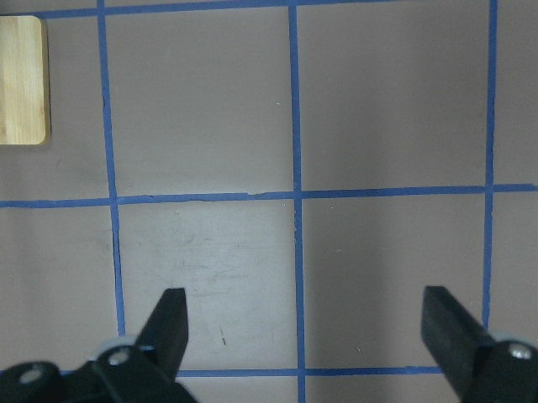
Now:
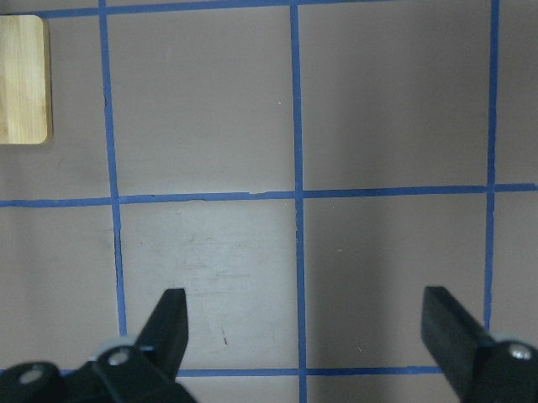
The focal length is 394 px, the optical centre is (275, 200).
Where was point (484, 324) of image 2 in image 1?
[483, 324]
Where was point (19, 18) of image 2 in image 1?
[18, 19]
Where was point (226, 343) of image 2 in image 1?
[225, 344]
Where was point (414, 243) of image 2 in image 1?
[412, 244]
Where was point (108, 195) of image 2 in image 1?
[107, 195]
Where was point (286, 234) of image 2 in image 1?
[285, 235]
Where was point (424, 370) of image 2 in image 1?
[424, 370]
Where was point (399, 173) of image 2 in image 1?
[398, 173]
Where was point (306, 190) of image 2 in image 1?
[305, 190]
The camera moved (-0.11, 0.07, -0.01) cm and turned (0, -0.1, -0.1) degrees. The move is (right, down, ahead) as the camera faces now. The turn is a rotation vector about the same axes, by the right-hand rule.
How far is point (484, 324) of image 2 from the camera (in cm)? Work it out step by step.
In image 1: (483, 324)
Lens distortion: small
Without the rotation = (483, 324) rotated by (0, 0.1, 0.1) degrees = (484, 324)
Parallax in x = 484 - 484 = 0 px, too small to triangulate
Estimated depth ≈ 51.0 cm
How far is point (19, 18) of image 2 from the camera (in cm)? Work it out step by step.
In image 1: (18, 19)
Lens distortion: small
Without the rotation = (18, 19) rotated by (0, 0.1, 0.1) degrees = (19, 19)
Parallax in y = 19 - 18 = 1 px, too small to triangulate
Estimated depth ≈ 48.4 cm
